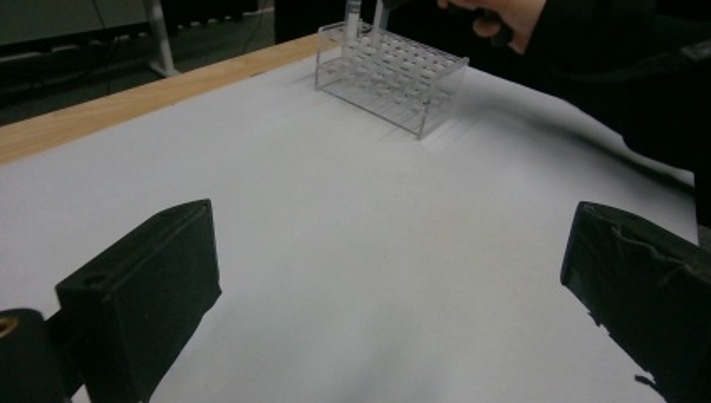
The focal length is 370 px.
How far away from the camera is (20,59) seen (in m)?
1.637

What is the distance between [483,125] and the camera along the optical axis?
0.444 meters

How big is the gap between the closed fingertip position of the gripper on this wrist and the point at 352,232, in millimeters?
174

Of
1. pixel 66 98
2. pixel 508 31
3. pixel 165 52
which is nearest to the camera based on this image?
pixel 508 31

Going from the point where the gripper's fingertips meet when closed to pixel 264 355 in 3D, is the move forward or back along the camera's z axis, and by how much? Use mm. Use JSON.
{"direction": "forward", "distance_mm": 94}

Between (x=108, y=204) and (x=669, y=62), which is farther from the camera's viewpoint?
(x=669, y=62)

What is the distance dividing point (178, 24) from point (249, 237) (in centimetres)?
231.6

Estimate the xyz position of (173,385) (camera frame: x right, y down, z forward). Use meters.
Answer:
(-0.095, 0.096, 0.189)

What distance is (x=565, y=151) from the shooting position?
1.380ft

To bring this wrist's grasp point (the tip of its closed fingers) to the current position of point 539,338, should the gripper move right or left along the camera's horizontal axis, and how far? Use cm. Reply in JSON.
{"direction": "right", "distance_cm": 11.1}

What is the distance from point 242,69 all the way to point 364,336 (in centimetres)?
43.7

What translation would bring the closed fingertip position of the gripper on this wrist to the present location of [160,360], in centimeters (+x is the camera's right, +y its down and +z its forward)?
(-4.6, 2.2, -4.6)

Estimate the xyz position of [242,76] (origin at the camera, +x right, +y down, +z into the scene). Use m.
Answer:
(-0.157, -0.174, 0.503)

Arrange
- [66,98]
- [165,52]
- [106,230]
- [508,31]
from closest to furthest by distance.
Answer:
[106,230]
[508,31]
[66,98]
[165,52]

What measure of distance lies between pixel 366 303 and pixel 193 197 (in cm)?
16.2

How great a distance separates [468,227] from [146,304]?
277 millimetres

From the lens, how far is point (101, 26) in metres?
1.432

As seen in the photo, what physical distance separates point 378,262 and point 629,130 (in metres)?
0.327

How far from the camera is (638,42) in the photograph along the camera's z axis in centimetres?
34.8

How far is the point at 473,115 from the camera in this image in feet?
1.512

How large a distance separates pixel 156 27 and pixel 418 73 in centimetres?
159.9

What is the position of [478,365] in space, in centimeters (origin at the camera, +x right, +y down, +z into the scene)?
(7.4, 9.8, 21.9)

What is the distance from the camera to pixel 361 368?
0.209 meters

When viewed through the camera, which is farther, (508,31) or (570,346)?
(508,31)

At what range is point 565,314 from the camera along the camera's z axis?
0.832 feet

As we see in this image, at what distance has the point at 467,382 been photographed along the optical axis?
0.690 ft

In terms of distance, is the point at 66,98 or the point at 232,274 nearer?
the point at 232,274
